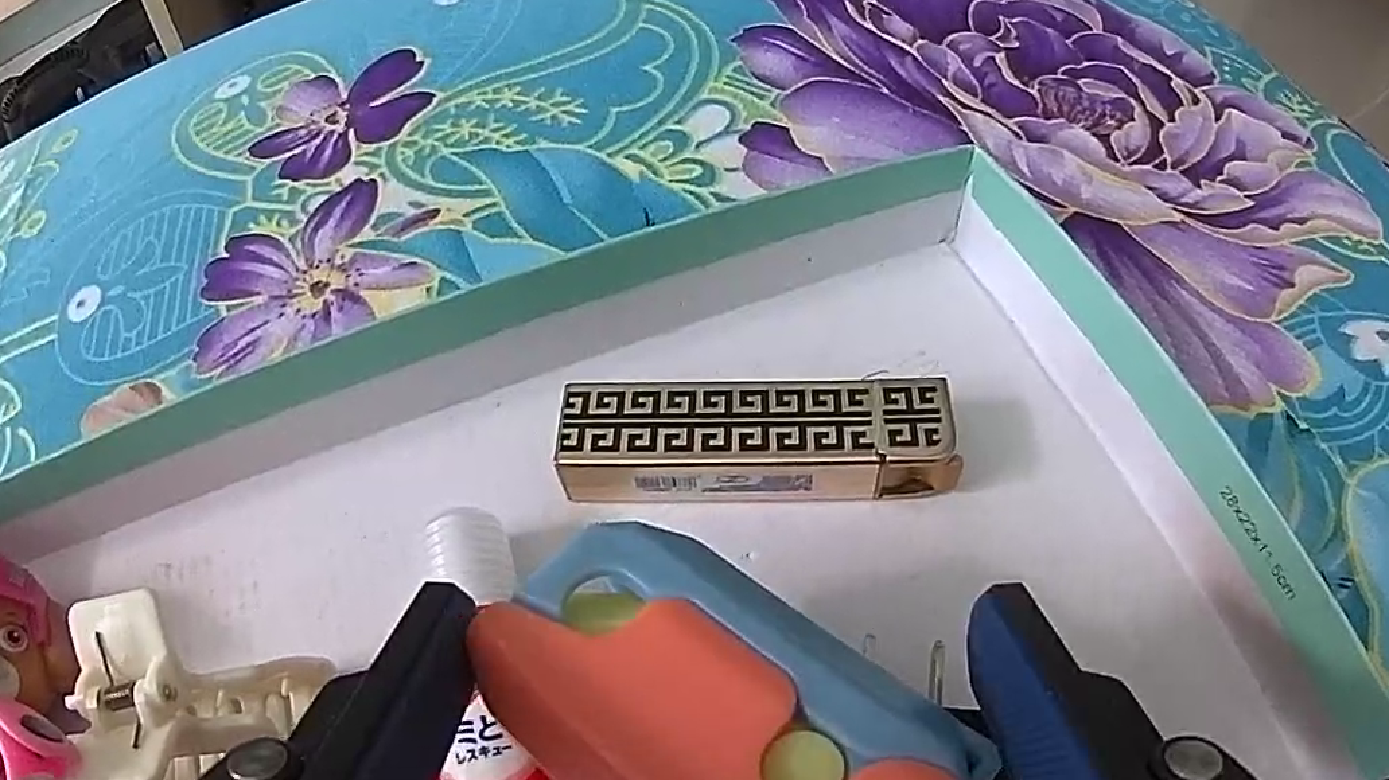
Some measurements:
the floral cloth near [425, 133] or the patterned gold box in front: the patterned gold box
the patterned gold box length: 3in
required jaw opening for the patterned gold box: 1in
